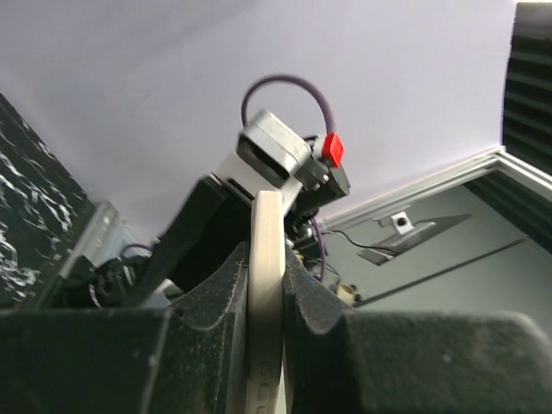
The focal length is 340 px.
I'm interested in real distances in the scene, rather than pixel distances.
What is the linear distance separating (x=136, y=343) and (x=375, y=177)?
2.805ft

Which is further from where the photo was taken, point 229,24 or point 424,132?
point 424,132

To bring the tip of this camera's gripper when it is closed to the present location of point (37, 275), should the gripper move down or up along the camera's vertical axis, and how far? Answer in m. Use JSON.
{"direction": "down", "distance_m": 0.084}

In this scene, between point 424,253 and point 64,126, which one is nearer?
point 64,126

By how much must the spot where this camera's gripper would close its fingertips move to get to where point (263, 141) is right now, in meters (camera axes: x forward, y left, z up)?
(0.060, 0.002, 0.060)

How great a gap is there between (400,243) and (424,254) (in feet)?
8.510

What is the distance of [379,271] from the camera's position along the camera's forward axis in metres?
3.106

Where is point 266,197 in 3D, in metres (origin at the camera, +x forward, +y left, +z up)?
(0.138, 0.001, 0.005)

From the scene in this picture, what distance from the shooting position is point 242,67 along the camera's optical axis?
64.3 centimetres

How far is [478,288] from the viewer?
2.711 metres

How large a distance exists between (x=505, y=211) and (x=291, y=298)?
11.908 feet

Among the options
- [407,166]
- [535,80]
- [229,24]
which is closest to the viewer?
[229,24]

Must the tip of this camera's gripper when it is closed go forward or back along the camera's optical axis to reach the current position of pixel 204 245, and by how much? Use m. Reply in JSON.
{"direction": "forward", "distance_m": 0.104}

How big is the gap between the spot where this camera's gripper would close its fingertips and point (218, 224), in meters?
0.103

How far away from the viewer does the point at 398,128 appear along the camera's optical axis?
761 millimetres

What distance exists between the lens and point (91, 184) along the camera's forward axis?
74.6 cm

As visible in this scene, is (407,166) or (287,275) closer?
(287,275)

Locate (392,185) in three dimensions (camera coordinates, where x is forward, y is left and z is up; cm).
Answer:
(85.8, -31.1, 6.1)

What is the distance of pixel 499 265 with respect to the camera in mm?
2806

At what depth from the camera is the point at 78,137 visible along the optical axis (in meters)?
0.687

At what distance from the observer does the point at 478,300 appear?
8.651 feet

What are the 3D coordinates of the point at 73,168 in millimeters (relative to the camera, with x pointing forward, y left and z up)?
(710, 415, 87)

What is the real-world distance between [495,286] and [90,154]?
3.034 metres

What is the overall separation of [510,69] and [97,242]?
267.5cm

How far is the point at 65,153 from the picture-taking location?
2.278 ft

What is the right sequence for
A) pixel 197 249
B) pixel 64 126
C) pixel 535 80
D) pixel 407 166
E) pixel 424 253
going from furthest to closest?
1. pixel 424 253
2. pixel 535 80
3. pixel 407 166
4. pixel 64 126
5. pixel 197 249

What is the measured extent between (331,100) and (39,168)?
581 mm
